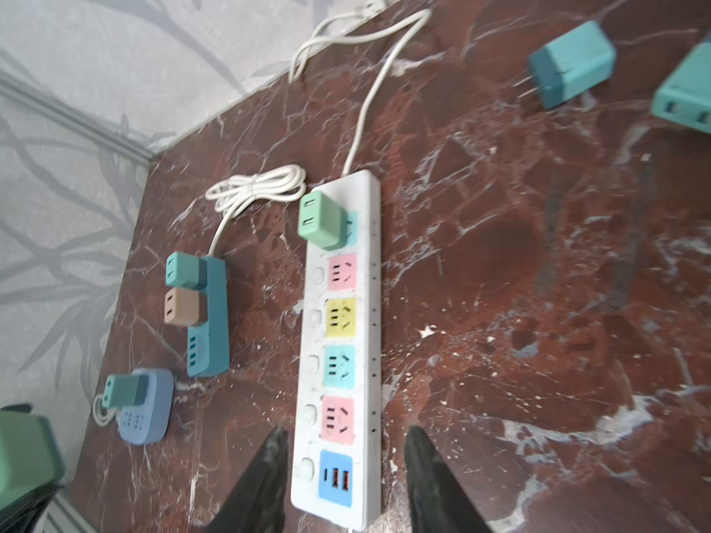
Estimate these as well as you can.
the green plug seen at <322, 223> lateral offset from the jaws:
Left: 1.5 cm.
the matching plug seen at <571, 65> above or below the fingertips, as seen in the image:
Above.
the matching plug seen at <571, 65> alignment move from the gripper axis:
Right: 17.8 cm, up: 11.4 cm.
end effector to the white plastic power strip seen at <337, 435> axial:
11.0 cm.
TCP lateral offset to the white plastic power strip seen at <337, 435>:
Left: 0.2 cm.
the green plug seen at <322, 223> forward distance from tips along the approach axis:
19.7 cm.
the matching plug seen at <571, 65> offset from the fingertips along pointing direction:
20.6 cm.
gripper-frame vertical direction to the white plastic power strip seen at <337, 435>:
Down.
